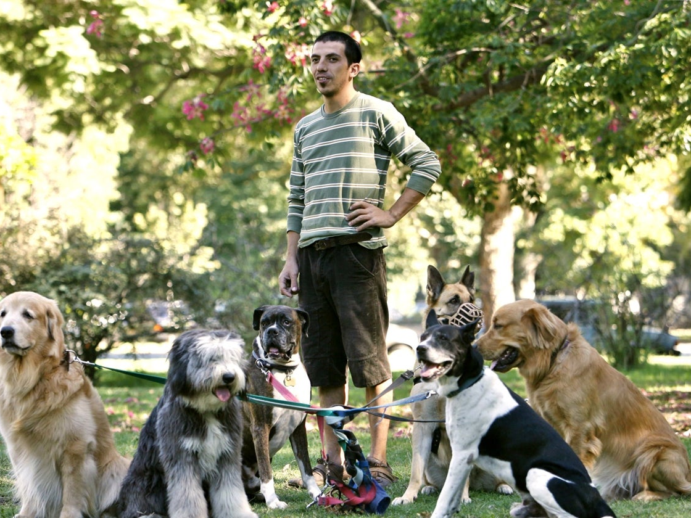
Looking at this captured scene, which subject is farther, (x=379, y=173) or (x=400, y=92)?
(x=400, y=92)

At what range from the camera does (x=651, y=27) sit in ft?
28.1

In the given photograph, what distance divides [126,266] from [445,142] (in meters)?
5.64

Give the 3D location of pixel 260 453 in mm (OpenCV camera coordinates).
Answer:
(-577, 1315, 5362)

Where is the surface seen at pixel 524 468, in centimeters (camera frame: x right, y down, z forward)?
(96, 113, 429)

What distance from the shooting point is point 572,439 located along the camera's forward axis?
5.24 m

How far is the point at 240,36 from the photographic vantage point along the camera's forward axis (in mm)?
14467

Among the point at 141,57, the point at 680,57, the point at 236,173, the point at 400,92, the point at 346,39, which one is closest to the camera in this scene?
the point at 346,39

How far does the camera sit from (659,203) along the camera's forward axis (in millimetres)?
31131

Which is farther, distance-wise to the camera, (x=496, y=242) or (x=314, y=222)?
(x=496, y=242)

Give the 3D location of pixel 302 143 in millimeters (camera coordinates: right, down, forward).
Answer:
(-318, -842, 5810)

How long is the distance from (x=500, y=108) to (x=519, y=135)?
39.2 inches

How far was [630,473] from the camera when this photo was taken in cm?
519

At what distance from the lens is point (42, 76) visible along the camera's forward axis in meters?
15.1

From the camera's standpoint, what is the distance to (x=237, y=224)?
16542 mm

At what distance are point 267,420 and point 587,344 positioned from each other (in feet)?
7.45

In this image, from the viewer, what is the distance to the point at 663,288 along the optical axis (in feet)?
54.0

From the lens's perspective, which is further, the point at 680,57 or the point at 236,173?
the point at 236,173

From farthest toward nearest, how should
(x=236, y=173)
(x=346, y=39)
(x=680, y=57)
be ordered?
(x=236, y=173)
(x=680, y=57)
(x=346, y=39)

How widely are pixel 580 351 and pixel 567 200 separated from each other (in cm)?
2821

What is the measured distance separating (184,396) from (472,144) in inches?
341

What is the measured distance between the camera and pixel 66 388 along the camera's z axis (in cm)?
482

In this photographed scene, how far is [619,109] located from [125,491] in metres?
9.32
